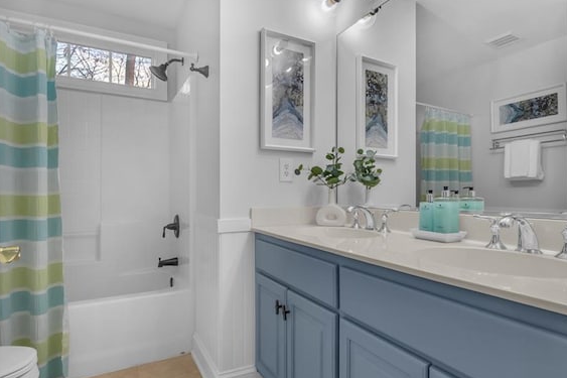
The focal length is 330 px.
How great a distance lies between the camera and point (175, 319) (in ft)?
7.01

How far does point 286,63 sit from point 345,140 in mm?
568

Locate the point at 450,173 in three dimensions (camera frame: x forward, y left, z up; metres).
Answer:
(1.38, -0.72, 0.06)

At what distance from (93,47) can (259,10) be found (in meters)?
1.68

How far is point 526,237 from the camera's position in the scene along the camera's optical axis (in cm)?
99

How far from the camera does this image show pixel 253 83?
1784 mm

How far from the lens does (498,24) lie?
3.93 feet

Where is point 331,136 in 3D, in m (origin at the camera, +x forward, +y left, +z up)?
(2.01, -0.30, 0.32)

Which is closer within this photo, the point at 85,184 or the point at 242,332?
the point at 242,332

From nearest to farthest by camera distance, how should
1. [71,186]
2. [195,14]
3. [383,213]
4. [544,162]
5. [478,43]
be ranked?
[544,162] < [478,43] < [383,213] < [195,14] < [71,186]

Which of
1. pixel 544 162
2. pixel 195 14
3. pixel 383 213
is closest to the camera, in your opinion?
pixel 544 162

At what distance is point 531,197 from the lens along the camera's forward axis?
43.8 inches

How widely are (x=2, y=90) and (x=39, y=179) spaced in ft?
1.62

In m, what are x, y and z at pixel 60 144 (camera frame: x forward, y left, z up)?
(2.57, 1.70, 0.34)

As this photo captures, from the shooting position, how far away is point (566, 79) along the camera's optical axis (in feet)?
3.30

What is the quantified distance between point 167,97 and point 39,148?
1292 mm

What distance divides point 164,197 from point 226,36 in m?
1.68

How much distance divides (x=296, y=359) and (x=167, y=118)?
92.7 inches

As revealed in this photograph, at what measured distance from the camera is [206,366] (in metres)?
1.85

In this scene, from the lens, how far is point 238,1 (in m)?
1.73

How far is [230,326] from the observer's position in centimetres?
172

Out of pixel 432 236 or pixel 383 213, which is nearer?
pixel 432 236

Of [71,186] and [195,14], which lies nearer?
[195,14]
